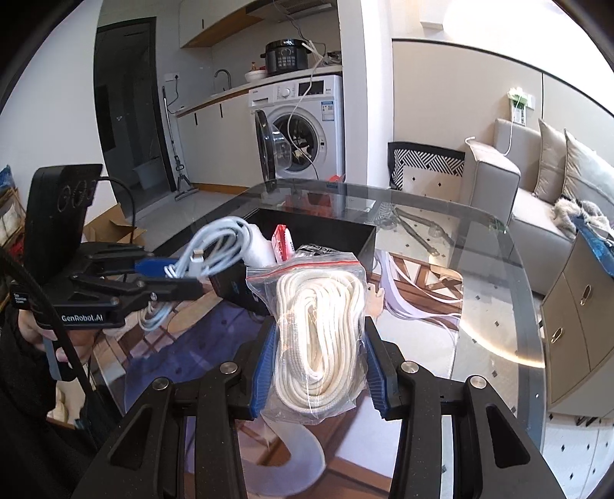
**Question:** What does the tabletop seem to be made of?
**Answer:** Clear glass

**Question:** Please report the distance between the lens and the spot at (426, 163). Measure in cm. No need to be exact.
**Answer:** 138

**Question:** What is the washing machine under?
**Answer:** The kitchen countertop

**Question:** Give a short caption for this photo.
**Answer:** Gripper holding a bagged white cord over a table

